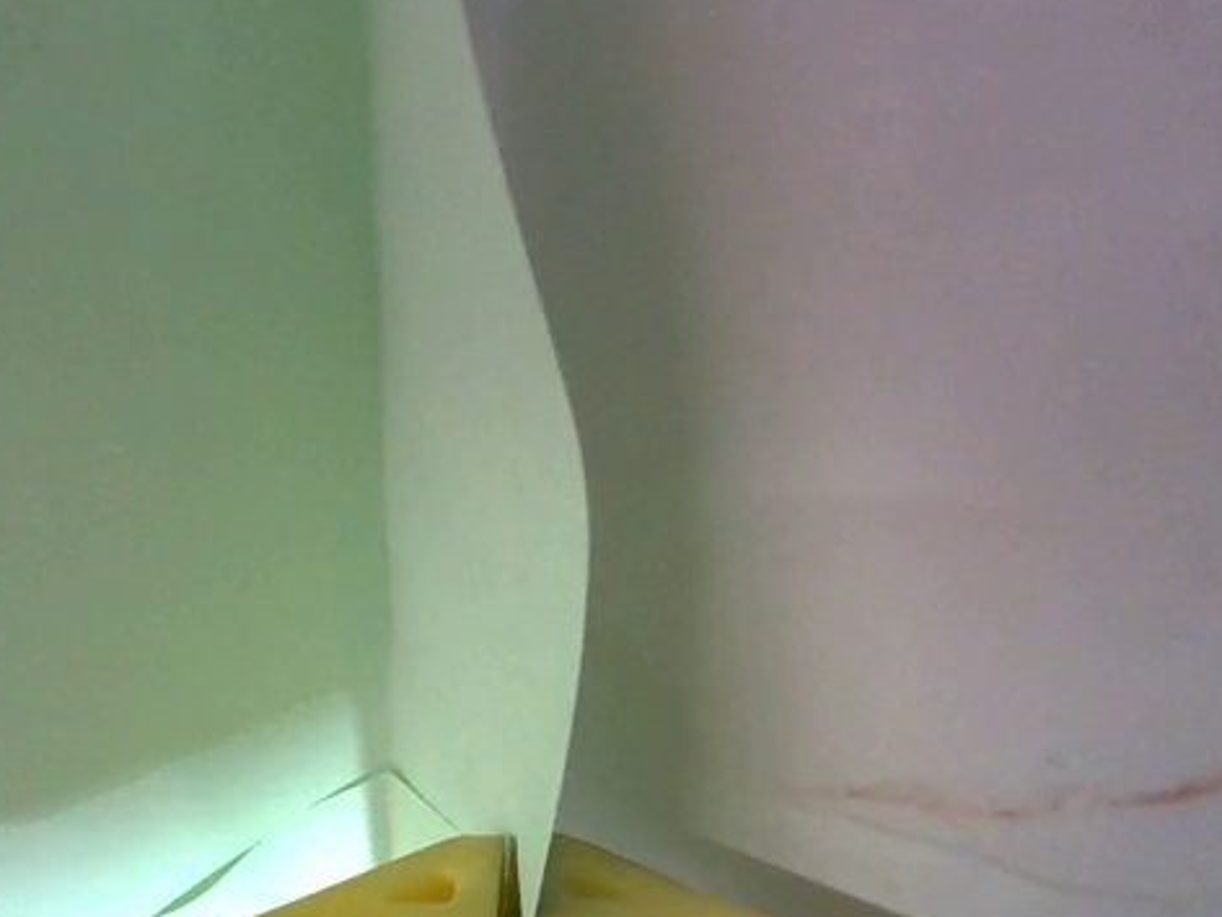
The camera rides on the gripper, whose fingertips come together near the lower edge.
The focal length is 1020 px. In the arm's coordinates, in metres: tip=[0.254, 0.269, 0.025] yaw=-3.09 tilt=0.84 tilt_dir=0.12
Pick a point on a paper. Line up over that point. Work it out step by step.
Paper: pixel (37, 366)
Going straight down, the gripper lands at: (622, 806)
Offset right in the image ≈ -0.056 m
Offset up in the image ≈ 0.039 m
Image right, in the arm's axes = (cos(yaw), sin(yaw)) = (cos(-3.09), sin(-3.09)) = (-0.999, -0.052)
Image up, in the arm's axes = (-sin(yaw), cos(yaw)) = (0.052, -0.999)
Move = offset right × image right + offset up × image up = -0.056 × (-0.999, -0.052) + 0.039 × (0.052, -0.999) = (0.058, -0.036) m
Target = tip + move = (0.254, 0.269) + (0.058, -0.036) = (0.312, 0.233) m
Length of the move = √(0.058² + (-0.036)²) = 0.068 m
Already lined up (within 0.02 m)? 0.068 ≥ 0.02, so no
